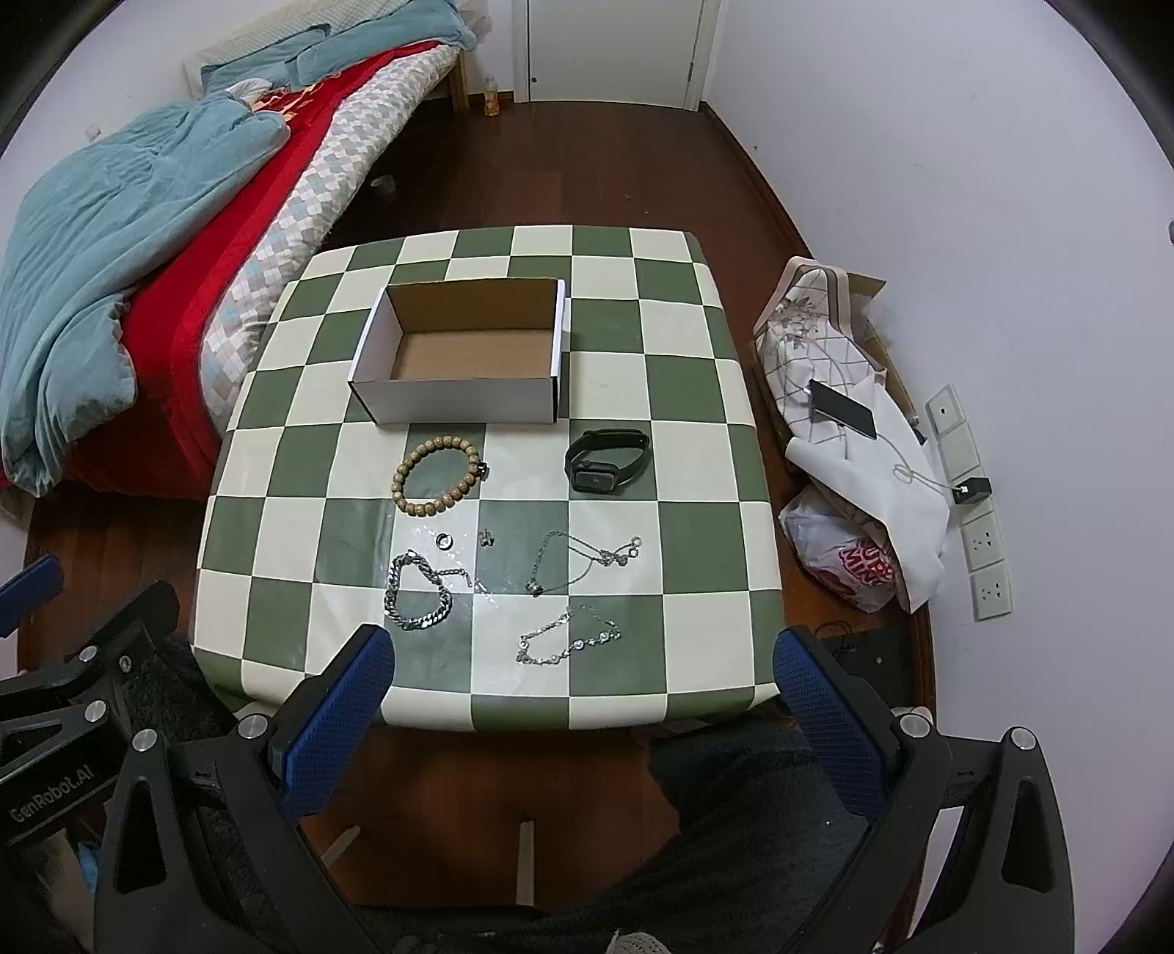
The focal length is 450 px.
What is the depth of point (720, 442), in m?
0.413
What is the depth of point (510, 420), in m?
0.403
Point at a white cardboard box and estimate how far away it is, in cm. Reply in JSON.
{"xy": [475, 349], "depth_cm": 43.8}
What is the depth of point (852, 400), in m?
0.751
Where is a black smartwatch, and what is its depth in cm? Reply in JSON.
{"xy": [588, 475], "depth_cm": 36.6}
